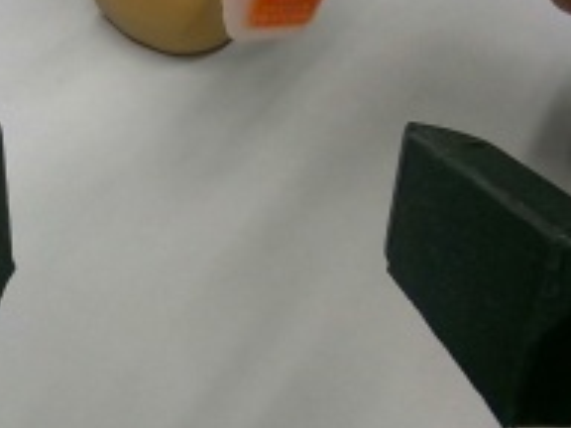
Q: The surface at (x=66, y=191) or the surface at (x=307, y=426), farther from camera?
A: the surface at (x=66, y=191)
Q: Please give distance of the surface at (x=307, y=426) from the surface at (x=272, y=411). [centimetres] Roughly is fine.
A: ~1 centimeter
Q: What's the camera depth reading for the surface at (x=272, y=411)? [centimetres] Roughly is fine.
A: ~18 centimeters
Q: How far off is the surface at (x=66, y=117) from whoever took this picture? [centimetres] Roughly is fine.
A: ~23 centimeters
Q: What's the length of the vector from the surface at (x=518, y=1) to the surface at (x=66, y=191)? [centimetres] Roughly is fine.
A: ~23 centimeters
